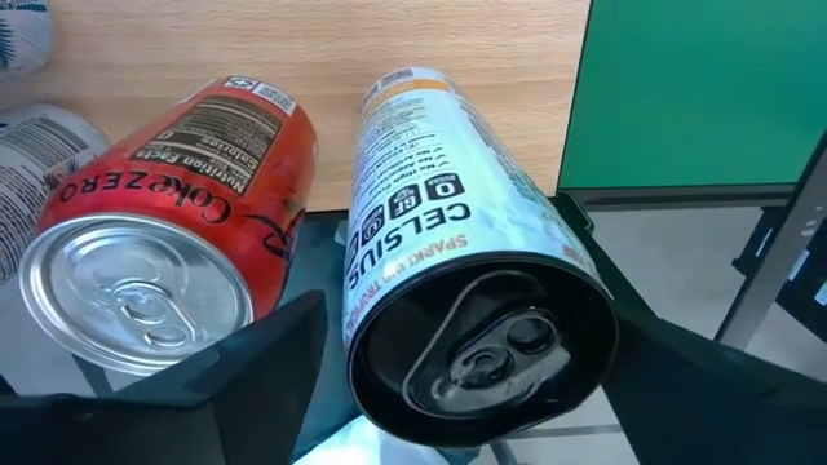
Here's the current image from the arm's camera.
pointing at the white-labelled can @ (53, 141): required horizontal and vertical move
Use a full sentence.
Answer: You point straight at the white-labelled can @ (53, 141) after moving 6.3 inches left and 1.3 inches up.
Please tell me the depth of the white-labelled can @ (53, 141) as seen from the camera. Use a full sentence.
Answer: The distance from the camera to the white-labelled can @ (53, 141) is 6.7 inches.
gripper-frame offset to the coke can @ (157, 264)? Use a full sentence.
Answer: In the end effector's own frame, reaching the coke can @ (157, 264) takes a move of 2.9 inches left, 0.6 inches up and 0.1 inches back.
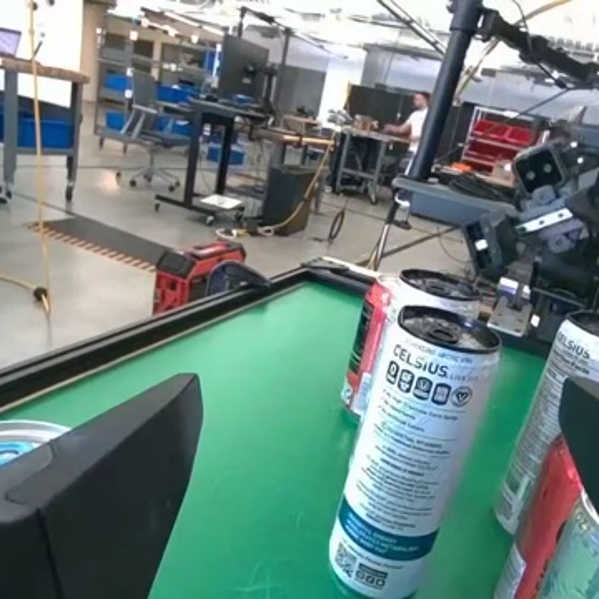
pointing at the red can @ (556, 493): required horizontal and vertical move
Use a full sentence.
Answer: You point straight at the red can @ (556, 493) after moving 3.6 inches right and 4.4 inches down.
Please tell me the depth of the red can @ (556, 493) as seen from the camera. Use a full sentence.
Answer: The distance from the camera to the red can @ (556, 493) is 9.8 inches.
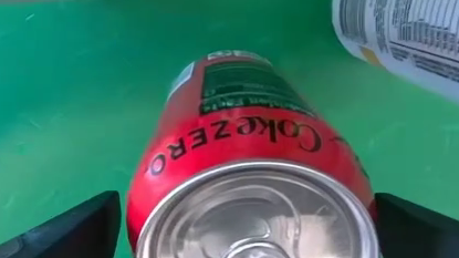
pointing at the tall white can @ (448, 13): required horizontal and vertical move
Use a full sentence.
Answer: You point straight at the tall white can @ (448, 13) after moving 1.9 inches right and 2.2 inches up.
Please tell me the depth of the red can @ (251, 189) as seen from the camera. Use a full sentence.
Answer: The distance from the camera to the red can @ (251, 189) is 3.1 inches.
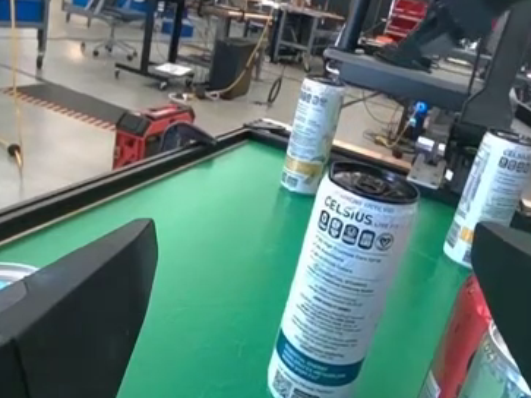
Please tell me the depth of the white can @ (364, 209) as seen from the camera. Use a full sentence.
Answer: The distance from the camera to the white can @ (364, 209) is 9.6 inches.
